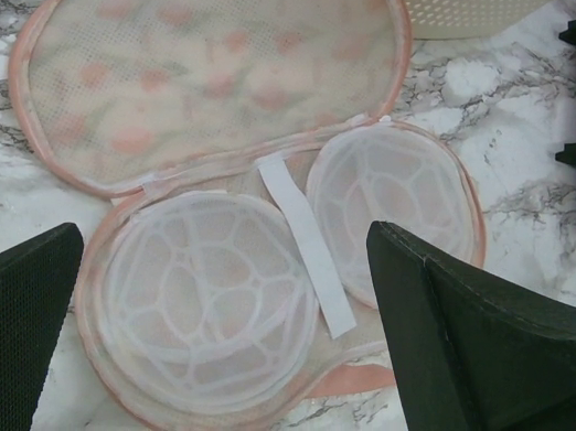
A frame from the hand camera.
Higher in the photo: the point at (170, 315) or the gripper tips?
the gripper tips

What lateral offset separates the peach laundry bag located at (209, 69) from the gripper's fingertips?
left by 2.2cm

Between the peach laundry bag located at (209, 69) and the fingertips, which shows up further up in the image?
the peach laundry bag located at (209, 69)

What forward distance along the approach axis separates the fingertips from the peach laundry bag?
23.2cm

